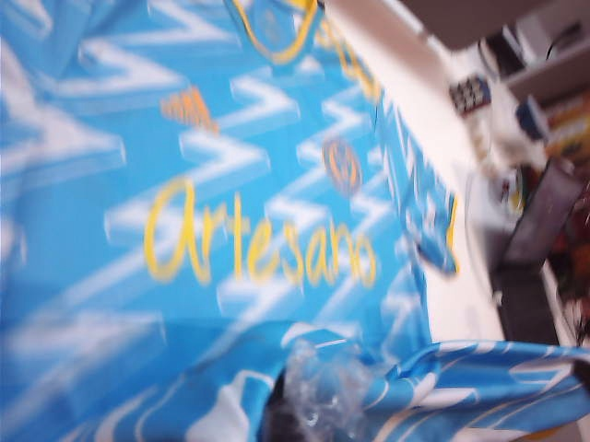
Compute the depth of the spot at (95, 63) in camera coordinates. Answer in a sentence.
Along the camera's viewing axis, the spot at (95, 63) is 29.5 centimetres out.
Give me the depth of the spot at (385, 42). Answer in a sentence.
In camera coordinates, the spot at (385, 42) has a depth of 69.1 centimetres.
Is the spot at (312, 129) at less than 36 centimetres from the camera? Return a boolean.
False
quick q: the spot at (467, 118) under 200 centimetres from the cam? Return a boolean.
True
What's the depth of the spot at (185, 174) in this frame? Answer in a sentence.
The z-distance from the camera to the spot at (185, 174) is 32.2 centimetres.
Checking: how far is the spot at (182, 63) from my camera right now? Answer in a sentence.
The distance from the camera to the spot at (182, 63) is 35.2 centimetres.
Depth reading at the spot at (98, 55)? Answer in a sentence.
The distance between the lens and the spot at (98, 55) is 29.8 centimetres.
Work out how far the spot at (185, 174) is from the spot at (182, 63). Answer in a sentence.
Going straight from the spot at (185, 174) to the spot at (182, 63) covers 10.2 centimetres.
